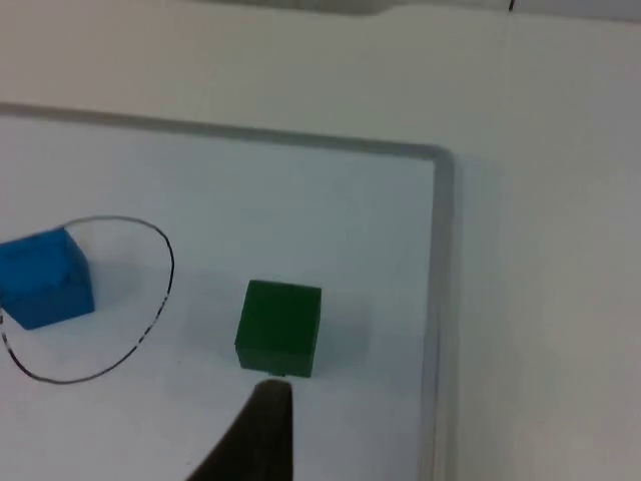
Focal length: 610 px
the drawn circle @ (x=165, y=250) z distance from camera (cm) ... 47.1
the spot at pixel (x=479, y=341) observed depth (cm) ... 43.0
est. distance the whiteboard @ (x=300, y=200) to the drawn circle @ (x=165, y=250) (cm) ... 11.3
